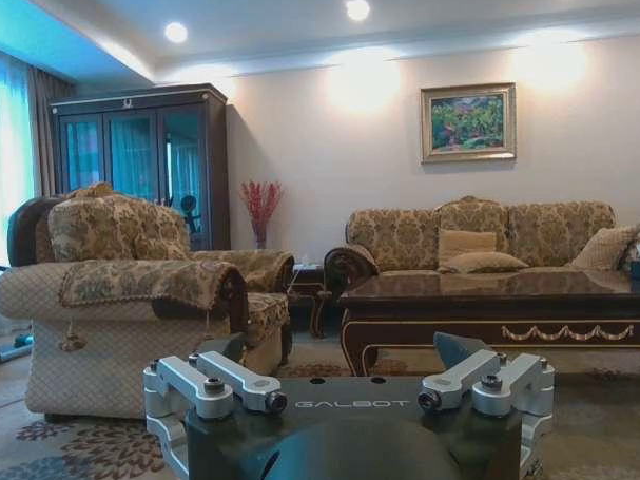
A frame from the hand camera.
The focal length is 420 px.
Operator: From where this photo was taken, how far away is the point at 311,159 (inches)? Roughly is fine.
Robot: 154 in
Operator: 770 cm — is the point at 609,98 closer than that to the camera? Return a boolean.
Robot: true
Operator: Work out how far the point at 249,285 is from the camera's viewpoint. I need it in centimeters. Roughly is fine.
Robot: 231 cm
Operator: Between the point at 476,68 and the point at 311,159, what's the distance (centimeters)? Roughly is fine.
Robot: 165 cm
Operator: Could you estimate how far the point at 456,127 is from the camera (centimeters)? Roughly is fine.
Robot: 369 cm
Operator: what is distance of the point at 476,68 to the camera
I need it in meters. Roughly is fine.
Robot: 3.68 m
